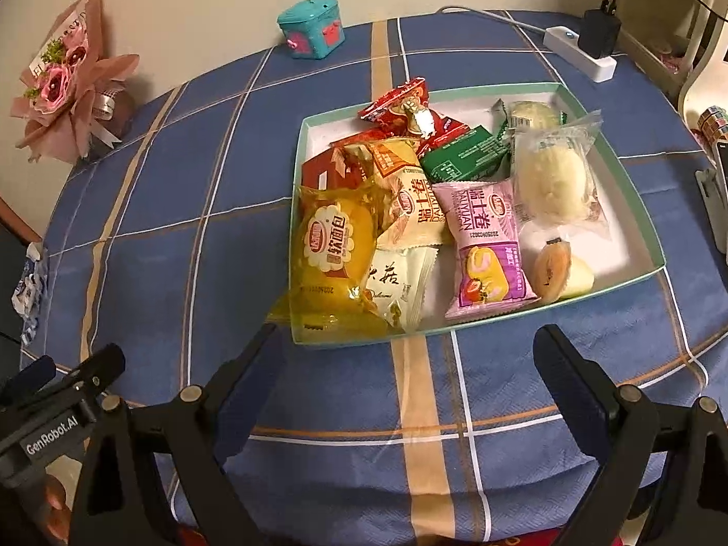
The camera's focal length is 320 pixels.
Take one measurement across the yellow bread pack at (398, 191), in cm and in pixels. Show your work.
True size ≈ 8.6 cm
Edge pixels: (381, 140), (416, 246)
Size in pixels = √((416 - 381)² + (246 - 140)²) = 112 px
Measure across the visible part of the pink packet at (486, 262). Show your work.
True size ≈ 9.6 cm
Edge pixels: (478, 182), (492, 314)
Size in pixels = √((492 - 478)² + (314 - 182)²) = 133 px
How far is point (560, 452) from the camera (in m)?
0.17
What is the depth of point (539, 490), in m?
0.15
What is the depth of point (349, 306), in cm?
18.5
